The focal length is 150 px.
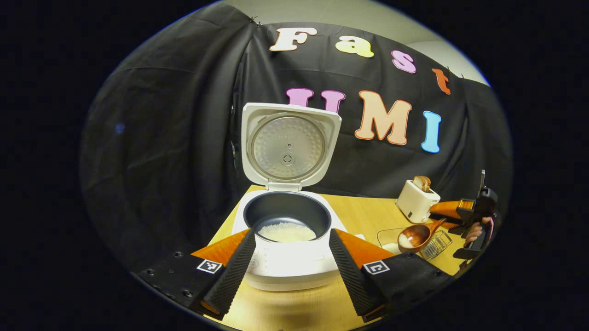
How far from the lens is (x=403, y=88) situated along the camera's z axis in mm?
509

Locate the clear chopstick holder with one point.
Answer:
[435,243]

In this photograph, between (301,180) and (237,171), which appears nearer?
(301,180)

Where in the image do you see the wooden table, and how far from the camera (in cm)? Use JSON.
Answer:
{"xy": [368, 216], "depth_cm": 53.1}

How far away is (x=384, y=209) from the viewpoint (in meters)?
0.581

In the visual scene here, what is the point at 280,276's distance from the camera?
0.433 feet

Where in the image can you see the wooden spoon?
[416, 234]

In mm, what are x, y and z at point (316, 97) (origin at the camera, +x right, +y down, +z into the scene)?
(104, -401, 649)

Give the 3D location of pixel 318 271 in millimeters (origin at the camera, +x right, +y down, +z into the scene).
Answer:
(29, 148, 140)

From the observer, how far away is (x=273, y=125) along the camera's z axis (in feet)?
1.012

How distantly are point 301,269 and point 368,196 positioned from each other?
2.487 feet

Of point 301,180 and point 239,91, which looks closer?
point 301,180

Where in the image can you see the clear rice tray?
[386, 236]

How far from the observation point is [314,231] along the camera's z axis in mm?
370

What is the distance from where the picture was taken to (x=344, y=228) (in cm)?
27.1

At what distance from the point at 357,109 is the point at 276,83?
0.442 meters

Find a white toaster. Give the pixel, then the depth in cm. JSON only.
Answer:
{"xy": [416, 200], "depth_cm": 44.5}

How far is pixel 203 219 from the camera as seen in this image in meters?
0.655

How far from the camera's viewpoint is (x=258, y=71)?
0.621 metres

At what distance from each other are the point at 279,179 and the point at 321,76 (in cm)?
62.5

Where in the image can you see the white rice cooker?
(287, 257)

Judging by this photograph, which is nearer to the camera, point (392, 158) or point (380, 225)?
point (380, 225)

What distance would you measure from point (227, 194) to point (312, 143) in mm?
657
